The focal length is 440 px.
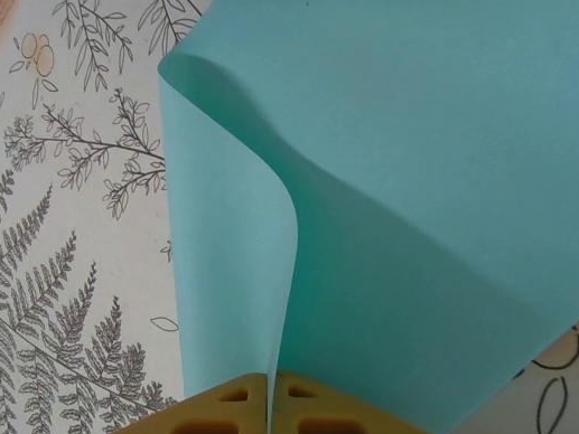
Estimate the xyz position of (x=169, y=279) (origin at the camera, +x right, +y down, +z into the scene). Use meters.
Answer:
(-0.031, 0.016, 0.111)

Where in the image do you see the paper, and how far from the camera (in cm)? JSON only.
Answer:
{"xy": [421, 168], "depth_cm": 8.1}

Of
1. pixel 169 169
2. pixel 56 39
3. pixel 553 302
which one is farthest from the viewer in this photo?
pixel 56 39

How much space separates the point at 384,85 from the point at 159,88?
60 millimetres

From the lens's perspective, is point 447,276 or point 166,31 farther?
point 166,31

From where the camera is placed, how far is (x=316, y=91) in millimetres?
91

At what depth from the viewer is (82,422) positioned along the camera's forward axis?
0.126 meters

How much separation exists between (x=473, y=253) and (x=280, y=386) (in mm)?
42

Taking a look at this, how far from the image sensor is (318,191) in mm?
90

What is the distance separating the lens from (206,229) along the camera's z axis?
104 mm

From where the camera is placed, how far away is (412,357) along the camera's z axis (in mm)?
81

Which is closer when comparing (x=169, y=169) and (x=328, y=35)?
(x=328, y=35)

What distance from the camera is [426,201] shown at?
8.0 centimetres

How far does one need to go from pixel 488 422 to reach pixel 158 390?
7.8 centimetres

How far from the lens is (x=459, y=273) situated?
0.078 metres

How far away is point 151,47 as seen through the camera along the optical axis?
0.378 feet

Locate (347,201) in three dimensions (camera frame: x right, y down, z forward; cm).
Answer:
(1.1, -0.3, 8.7)
